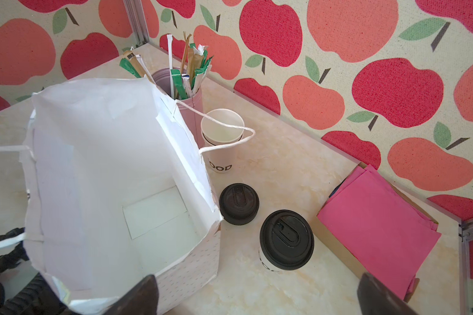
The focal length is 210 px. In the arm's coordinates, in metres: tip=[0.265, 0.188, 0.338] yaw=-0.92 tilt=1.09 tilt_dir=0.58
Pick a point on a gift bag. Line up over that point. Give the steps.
Gift bag: pixel (153, 211)
Spot straight below the gripper: (227, 313)
Error right in the picture ~ -0.165 m
Error up in the picture ~ 0.165 m
Picture right, in the arm's axes = (cos(yaw), sin(yaw)) = (cos(-0.92), sin(-0.92)) = (0.606, -0.796)
Picture up, in the arm's axes = (-sin(yaw), cos(yaw)) = (0.796, 0.606)
Move = error right * picture right + error up * picture up = -0.165 * (0.606, -0.796) + 0.165 * (0.796, 0.606) = (0.031, 0.231) m
New position = tip + move = (0.265, 0.188) + (0.031, 0.231) = (0.296, 0.419) m
Length of the move = sqrt(0.031**2 + 0.231**2) = 0.233 m
Lined up before the move (within 0.02 m)? 0.233 >= 0.02, so no
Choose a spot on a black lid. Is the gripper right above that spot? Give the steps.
Black lid: pixel (286, 230)
Spot straight below the gripper: (227, 313)
Error right in the picture ~ 0.080 m
Error up in the picture ~ 0.099 m
Picture right, in the arm's axes = (cos(yaw), sin(yaw)) = (cos(-0.92), sin(-0.92)) = (0.606, -0.796)
Picture up, in the arm's axes = (-sin(yaw), cos(yaw)) = (0.796, 0.606)
Move = error right * picture right + error up * picture up = 0.080 * (0.606, -0.796) + 0.099 * (0.796, 0.606) = (0.127, -0.004) m
New position = tip + move = (0.265, 0.188) + (0.127, -0.004) = (0.392, 0.184) m
Length of the move = sqrt(0.127**2 + (-0.004)**2) = 0.127 m
Lined up (within 0.02 m)? 0.127 >= 0.02, so no
